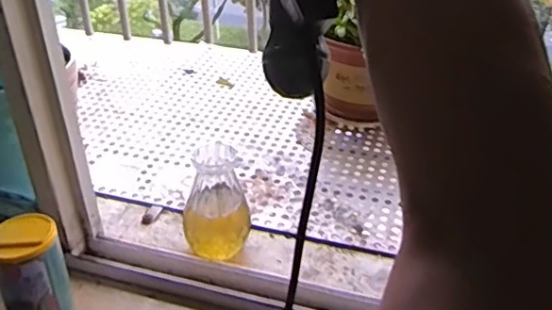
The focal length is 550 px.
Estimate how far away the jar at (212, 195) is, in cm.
71.9
